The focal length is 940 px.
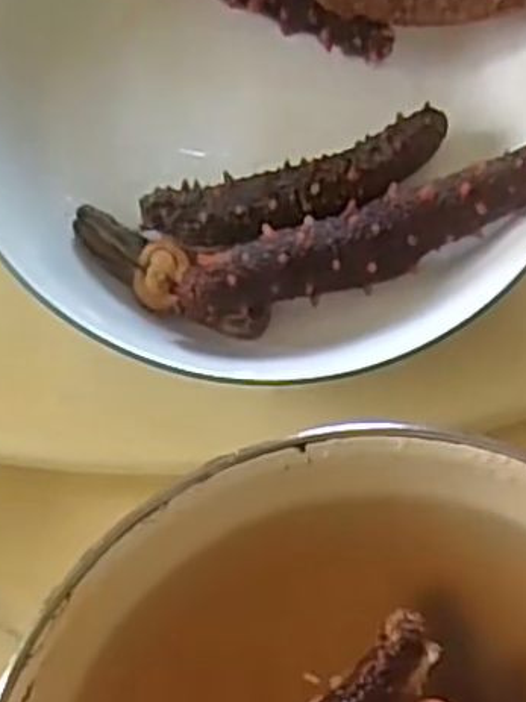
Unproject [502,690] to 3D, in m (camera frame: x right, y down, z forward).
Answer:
(0.074, 0.105, 0.276)

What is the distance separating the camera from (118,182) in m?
0.30

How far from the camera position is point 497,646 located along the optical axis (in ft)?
0.92

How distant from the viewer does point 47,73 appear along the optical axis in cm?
30.3

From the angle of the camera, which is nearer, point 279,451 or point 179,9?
point 279,451

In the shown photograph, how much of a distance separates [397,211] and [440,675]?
0.465ft

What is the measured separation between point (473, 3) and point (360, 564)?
0.557ft

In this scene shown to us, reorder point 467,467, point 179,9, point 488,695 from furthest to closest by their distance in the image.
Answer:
point 179,9 > point 488,695 > point 467,467

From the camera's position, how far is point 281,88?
32.0 cm

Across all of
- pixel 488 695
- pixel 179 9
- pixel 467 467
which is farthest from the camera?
pixel 179 9

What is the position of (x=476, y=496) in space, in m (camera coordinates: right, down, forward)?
(0.058, 0.040, 0.250)

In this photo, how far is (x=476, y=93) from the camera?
1.015ft

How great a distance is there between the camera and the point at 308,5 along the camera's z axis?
30.9cm

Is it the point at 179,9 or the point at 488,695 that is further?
the point at 179,9

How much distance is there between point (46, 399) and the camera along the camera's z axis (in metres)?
0.29

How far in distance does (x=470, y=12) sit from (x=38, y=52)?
13.0 centimetres

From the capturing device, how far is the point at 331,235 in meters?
0.28

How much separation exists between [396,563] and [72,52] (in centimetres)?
18.7

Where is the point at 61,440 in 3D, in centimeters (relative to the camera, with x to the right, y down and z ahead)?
(-6.3, 2.8, 29.5)

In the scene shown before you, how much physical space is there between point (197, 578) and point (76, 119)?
0.478 ft

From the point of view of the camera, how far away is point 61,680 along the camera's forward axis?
0.782ft

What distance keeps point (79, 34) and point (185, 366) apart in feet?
0.39
